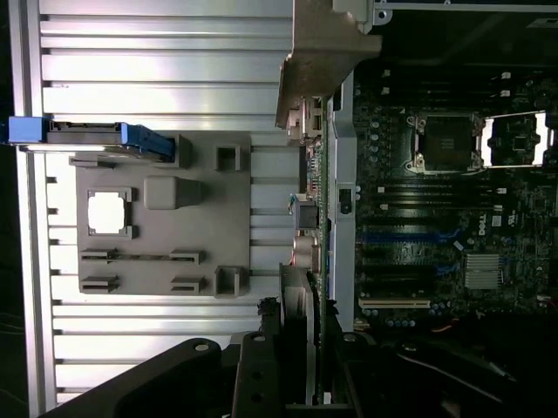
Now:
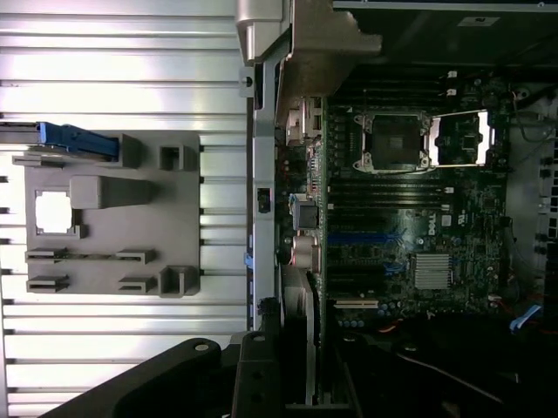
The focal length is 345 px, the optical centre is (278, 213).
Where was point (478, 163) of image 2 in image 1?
[534, 164]
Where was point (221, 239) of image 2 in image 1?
[270, 239]
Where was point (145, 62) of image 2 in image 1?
[195, 62]
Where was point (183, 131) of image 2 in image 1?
[235, 131]
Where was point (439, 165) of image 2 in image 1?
[492, 165]
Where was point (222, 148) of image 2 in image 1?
[274, 149]
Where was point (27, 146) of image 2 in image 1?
[104, 147]
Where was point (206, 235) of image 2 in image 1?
[256, 236]
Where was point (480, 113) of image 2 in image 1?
[538, 114]
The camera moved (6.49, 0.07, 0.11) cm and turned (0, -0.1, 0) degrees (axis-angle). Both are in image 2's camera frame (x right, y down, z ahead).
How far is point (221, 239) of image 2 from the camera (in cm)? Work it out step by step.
Match in image 1: (270, 239)
Lens distortion: small
With the camera's turn undone = (270, 239) rotated by (0, 0.1, 0) degrees = (271, 239)
Parallax in x = 271 - 221 = 50 px
Pixels from centre = 271 - 278 = -7 px
Depth = (focal length × move right - pixels from centre × move ahead) / parallax = (345 × 6.49 - (-7) × 0.11) / 50 = (2239.05 - (-0.77)) / 50 = 2239.82 / 50 = 44.8 cm
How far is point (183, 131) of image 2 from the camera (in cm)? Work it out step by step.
Match in image 1: (235, 131)
Lens distortion: small
With the camera's turn undone = (235, 131) rotated by (0, 0.1, 0) degrees = (236, 131)
Parallax in x = 236 - 183 = 53 px
Pixels from centre = 236 - 278 = -42 px
Depth = (focal length × move right - pixels from centre × move ahead) / parallax = (345 × 6.49 - (-42) × 0.11) / 53 = (2239.05 - (-4.62)) / 53 = 2243.67 / 53 = 42.3 cm
